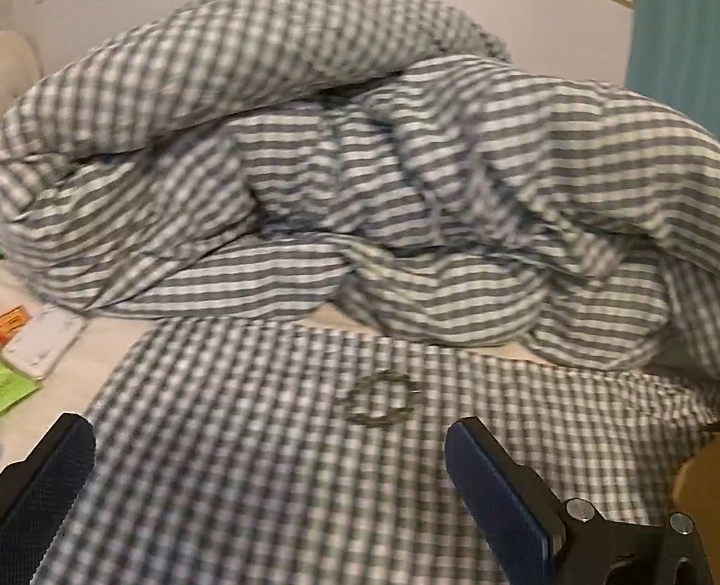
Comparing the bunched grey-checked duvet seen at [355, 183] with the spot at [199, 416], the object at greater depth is the bunched grey-checked duvet seen at [355, 183].
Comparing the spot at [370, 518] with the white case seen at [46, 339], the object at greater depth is the white case seen at [46, 339].
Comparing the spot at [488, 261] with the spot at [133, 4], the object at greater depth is the spot at [133, 4].
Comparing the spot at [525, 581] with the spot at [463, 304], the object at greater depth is the spot at [463, 304].
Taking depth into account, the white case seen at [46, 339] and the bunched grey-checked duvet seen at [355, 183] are 393 millimetres apart.
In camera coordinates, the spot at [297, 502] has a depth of 321 millimetres.
